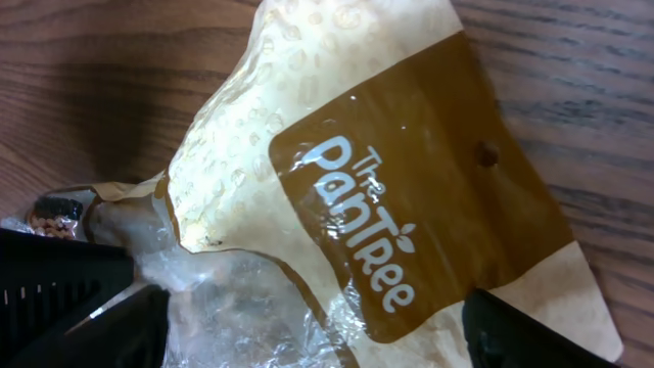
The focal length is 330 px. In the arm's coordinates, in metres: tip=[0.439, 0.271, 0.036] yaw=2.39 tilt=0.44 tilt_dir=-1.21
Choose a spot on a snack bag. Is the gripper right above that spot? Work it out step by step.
Snack bag: at (353, 199)
Where the gripper would land: (339, 282)
Offset right in the picture ≈ 0.004 m
Offset up in the picture ≈ 0.028 m
Picture right, in the arm's axes = (cos(yaw), sin(yaw)) = (cos(2.39), sin(2.39)) = (-0.731, 0.683)
Picture up, in the arm's axes = (-sin(yaw), cos(yaw)) = (-0.683, -0.731)
Move = offset right × picture right + offset up × picture up = 0.004 × (-0.731, 0.683) + 0.028 × (-0.683, -0.731) = (-0.022, -0.018) m
Goal = tip + move = (0.439, 0.271) + (-0.022, -0.018) = (0.417, 0.253) m
Distance to move = √((-0.022)² + (-0.018)²) = 0.028 m
Lined up (within 0.02 m)? 0.028 ≥ 0.02, so no
